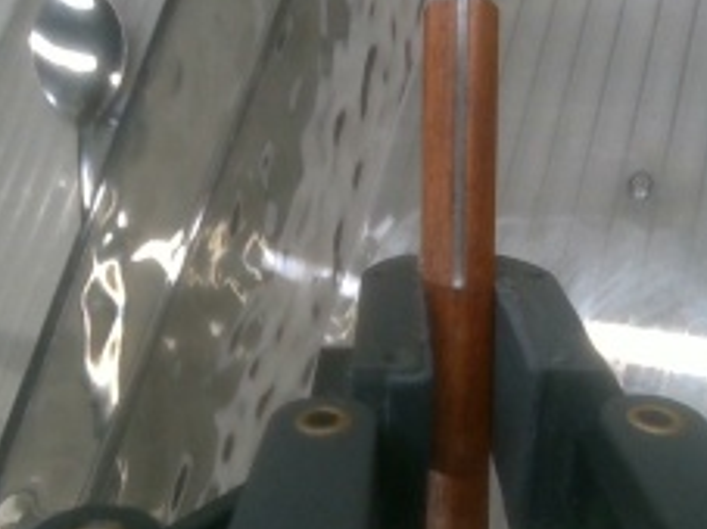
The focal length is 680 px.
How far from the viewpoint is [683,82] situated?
0.620 feet

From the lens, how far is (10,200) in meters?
0.254

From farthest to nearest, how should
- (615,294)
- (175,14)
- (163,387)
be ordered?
(615,294)
(175,14)
(163,387)

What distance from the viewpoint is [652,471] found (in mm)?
61

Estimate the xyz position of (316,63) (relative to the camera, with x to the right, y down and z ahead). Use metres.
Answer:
(-0.009, -0.047, 0.159)

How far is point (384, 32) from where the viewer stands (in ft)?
0.622

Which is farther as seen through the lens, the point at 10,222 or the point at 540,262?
the point at 10,222

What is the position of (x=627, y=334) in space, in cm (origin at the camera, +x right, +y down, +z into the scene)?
(7.1, 1.8, 17.2)

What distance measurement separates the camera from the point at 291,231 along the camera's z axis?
0.163 m

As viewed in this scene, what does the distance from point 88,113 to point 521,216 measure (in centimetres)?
15.9

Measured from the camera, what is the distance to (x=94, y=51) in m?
0.240

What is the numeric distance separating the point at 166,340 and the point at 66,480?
0.045m

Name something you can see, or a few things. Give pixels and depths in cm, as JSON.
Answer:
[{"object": "steel spoon", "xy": [79, 38], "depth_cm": 24.0}]

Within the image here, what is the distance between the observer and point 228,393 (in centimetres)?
14.9

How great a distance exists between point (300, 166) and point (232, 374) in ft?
0.167

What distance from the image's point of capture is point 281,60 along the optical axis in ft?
0.480

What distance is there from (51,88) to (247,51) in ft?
0.427

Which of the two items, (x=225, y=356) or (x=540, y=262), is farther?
(x=540, y=262)
